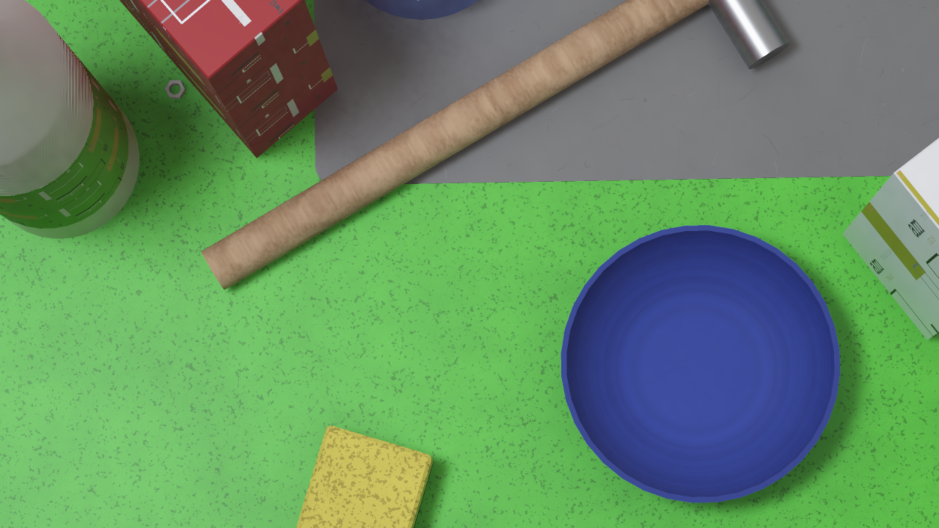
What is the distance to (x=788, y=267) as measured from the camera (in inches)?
55.41

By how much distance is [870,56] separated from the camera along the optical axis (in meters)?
1.46

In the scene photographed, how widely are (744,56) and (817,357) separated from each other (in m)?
0.17

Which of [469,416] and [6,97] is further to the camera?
[469,416]

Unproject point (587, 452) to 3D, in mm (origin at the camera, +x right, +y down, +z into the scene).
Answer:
(65, 103, 1435)

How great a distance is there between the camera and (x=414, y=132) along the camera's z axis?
1435 mm

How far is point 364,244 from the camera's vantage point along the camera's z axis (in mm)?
1452

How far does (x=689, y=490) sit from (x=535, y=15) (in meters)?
0.28

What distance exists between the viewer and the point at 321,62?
4.526ft

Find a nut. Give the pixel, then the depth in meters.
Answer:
(172,83), 1.462 meters

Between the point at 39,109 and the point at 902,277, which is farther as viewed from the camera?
the point at 902,277

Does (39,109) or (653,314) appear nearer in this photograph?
(39,109)

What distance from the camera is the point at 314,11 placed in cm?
146.9

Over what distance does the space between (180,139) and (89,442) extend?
0.575 feet

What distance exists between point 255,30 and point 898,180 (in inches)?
12.30

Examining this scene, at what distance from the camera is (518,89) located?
4.707 ft

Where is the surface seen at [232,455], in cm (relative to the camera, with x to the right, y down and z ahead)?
(-13.0, 10.5, 143.9)

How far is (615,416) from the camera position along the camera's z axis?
1.43 metres
